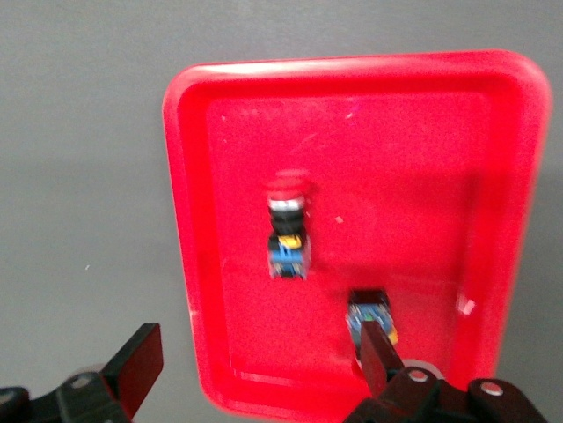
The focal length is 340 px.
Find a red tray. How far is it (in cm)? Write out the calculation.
Location: (396, 158)
Edges: (180, 247), (523, 231)
Size in pixels = sqrt((523 - 180)**2 + (247 - 231)**2) = 343 px
Actual size ~ 26.5 cm
Distance from the camera = focal length * actual size / size in pixels = 340 * 26.5 / 343 = 26.3 cm
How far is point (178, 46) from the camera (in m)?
0.270
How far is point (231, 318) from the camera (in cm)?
34.5
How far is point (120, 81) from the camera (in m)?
0.289
